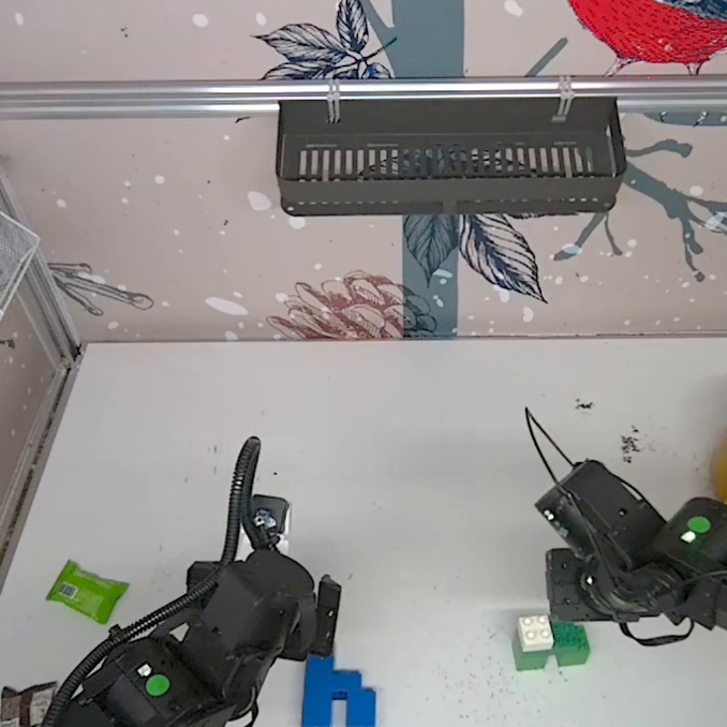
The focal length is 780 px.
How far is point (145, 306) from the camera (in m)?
1.226
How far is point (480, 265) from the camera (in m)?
1.181
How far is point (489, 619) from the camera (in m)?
0.941
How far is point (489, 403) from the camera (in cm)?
115.3
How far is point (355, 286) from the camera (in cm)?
120.6
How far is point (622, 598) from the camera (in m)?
0.627
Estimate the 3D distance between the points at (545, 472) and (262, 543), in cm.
24.2
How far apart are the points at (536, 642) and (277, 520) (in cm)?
34.4
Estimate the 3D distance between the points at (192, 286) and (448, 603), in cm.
62.3
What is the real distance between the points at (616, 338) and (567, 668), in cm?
58.1
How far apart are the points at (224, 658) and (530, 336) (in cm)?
83.7
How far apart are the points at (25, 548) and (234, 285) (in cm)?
47.6
